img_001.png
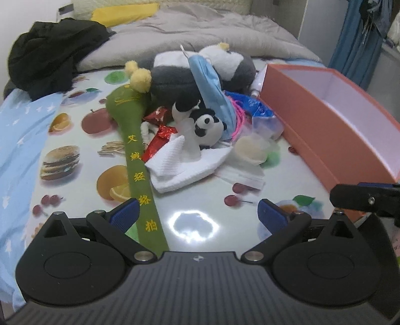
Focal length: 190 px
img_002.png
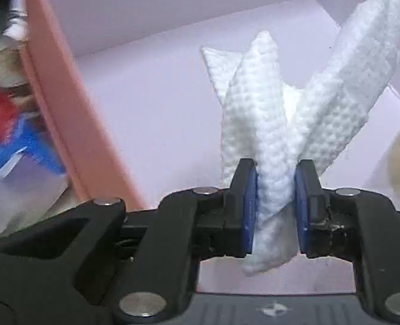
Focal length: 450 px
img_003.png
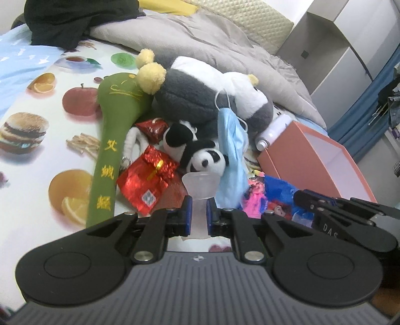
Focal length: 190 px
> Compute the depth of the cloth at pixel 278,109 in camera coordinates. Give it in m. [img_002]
0.154 m
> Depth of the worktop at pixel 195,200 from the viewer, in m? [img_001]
0.266 m
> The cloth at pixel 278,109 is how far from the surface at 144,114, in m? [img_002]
0.199 m
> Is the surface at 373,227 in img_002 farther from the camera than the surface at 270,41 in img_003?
no
